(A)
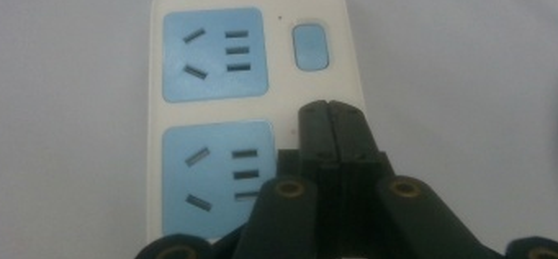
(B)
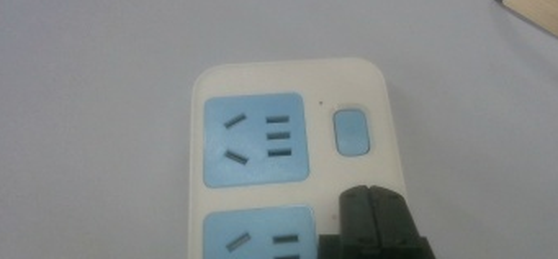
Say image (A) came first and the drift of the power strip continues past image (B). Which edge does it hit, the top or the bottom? the bottom
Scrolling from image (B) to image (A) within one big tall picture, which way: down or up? down
